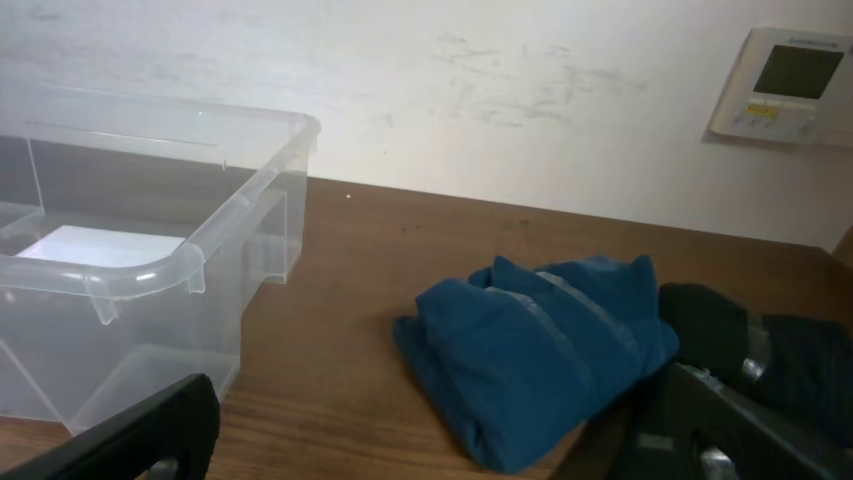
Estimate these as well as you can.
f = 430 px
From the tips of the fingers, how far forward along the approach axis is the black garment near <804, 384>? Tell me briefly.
I'd say 178mm.
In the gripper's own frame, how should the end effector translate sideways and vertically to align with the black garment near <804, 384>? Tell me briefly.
Move the gripper 286mm to the right and 163mm down.
